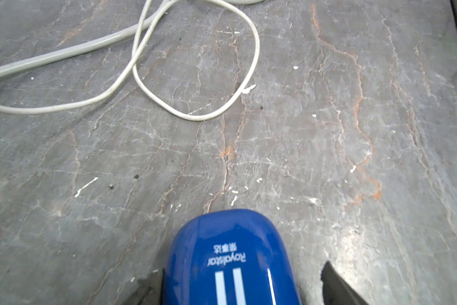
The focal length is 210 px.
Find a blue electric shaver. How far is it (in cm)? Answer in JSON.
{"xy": [229, 284], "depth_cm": 7.6}
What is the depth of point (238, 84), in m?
0.186
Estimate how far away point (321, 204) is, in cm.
13.2
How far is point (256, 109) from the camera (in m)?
0.172
